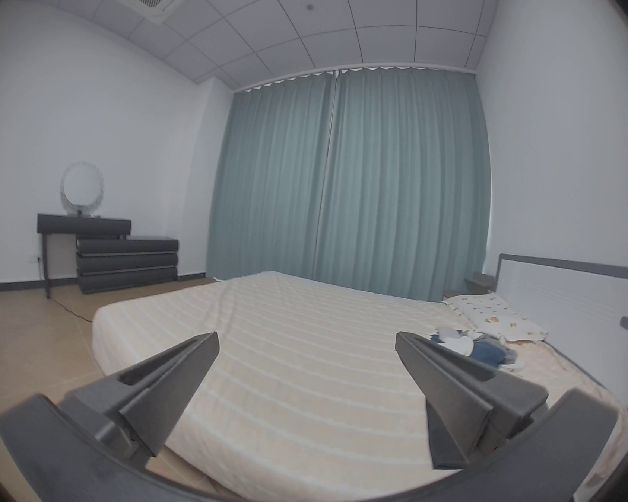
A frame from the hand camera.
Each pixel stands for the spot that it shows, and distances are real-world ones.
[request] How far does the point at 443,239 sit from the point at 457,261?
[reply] 0.26 m
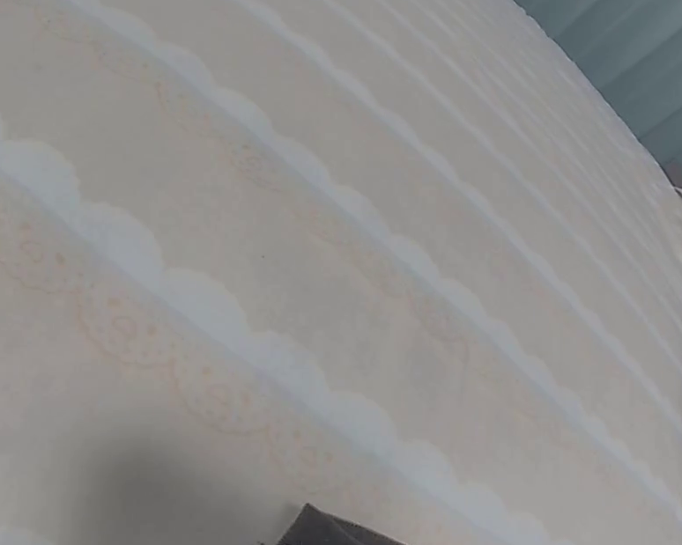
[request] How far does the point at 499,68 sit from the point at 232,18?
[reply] 0.33 m
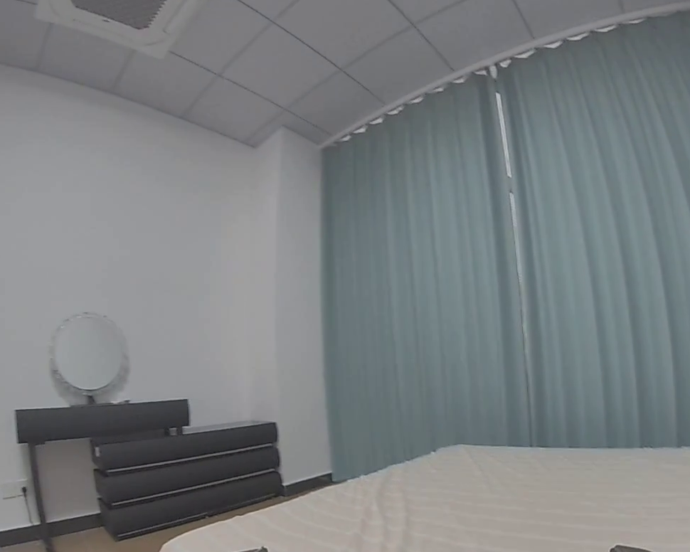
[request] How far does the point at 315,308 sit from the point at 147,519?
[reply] 1.89 m
